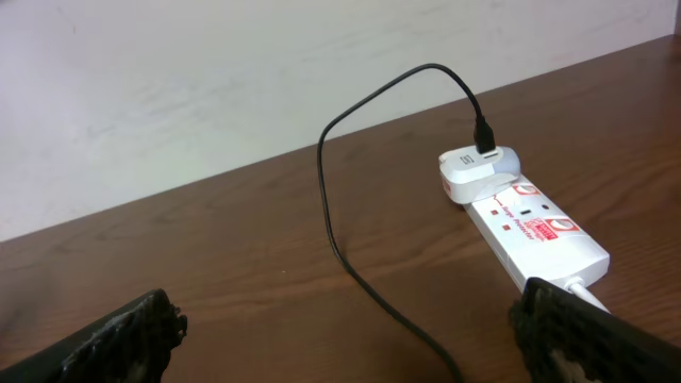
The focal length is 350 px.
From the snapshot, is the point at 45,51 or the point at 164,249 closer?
the point at 164,249

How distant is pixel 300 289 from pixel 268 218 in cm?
14.8

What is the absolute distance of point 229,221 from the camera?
0.483m

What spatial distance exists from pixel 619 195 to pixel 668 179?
46mm

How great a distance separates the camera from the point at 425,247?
0.329 metres

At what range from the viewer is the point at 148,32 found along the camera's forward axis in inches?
19.86

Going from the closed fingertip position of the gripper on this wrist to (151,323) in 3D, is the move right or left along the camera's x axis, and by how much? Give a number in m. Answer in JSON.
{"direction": "left", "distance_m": 0.044}

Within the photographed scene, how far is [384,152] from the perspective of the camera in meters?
0.506

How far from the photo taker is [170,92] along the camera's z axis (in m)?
0.551

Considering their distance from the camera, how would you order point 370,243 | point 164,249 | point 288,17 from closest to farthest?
point 370,243
point 164,249
point 288,17

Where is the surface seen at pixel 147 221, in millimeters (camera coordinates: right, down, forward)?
(-311, 53, 563)

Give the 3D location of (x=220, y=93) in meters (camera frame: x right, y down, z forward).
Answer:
(-0.189, -0.157, 0.558)

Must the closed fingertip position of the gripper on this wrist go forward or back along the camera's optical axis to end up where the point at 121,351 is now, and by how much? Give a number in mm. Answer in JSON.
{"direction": "back", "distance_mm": 24}

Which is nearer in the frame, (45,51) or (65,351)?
(65,351)

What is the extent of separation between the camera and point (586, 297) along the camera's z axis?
22.9 centimetres

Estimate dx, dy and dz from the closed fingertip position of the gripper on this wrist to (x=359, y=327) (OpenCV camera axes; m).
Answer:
(0.018, 0.076, 0.183)

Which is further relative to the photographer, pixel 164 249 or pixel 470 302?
pixel 164 249

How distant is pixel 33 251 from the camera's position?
610 millimetres

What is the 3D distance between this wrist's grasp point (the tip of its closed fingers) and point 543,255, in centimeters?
22.1

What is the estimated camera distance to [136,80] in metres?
0.538

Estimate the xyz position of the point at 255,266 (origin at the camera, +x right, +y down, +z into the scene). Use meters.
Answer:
(-0.090, 0.085, 0.382)

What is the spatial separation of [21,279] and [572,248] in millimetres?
730

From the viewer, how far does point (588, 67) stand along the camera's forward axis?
21.25 inches

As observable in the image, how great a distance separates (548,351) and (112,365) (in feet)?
0.317

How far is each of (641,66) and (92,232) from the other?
91.1 cm

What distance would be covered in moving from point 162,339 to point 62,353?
26mm

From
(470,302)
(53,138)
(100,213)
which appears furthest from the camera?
(100,213)
